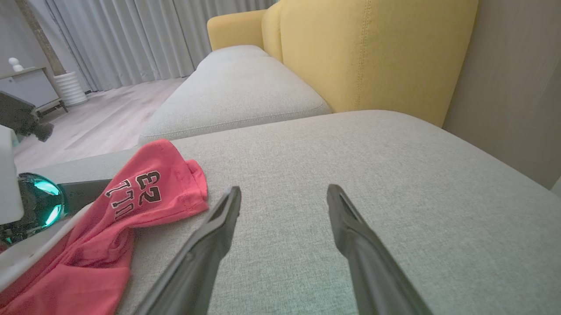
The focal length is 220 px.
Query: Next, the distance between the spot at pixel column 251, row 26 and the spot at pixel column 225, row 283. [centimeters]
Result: About 278 cm.
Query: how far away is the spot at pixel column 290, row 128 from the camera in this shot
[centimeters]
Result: About 38 cm.
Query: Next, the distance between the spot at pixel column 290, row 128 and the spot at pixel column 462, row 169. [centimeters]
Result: About 25 cm.
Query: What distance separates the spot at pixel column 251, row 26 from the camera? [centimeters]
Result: About 233 cm.
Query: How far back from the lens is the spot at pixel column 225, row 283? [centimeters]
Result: About 16 cm.
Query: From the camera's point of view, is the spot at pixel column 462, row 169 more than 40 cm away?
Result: No.
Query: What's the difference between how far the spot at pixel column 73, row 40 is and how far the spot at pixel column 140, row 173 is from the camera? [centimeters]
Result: About 256 cm.
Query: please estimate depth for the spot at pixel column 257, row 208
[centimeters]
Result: About 22 cm.
